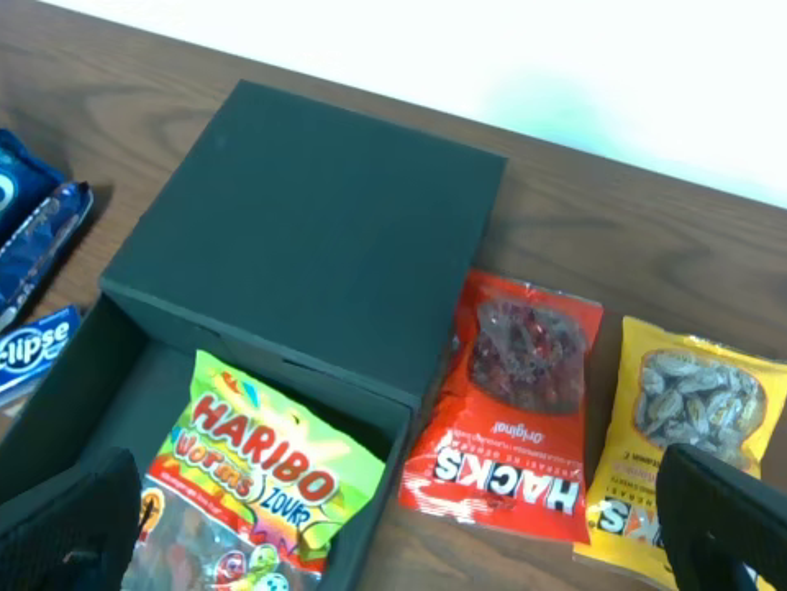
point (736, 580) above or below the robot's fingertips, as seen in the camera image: Below.
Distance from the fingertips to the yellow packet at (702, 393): 32 cm.
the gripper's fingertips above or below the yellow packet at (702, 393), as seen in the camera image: Below.
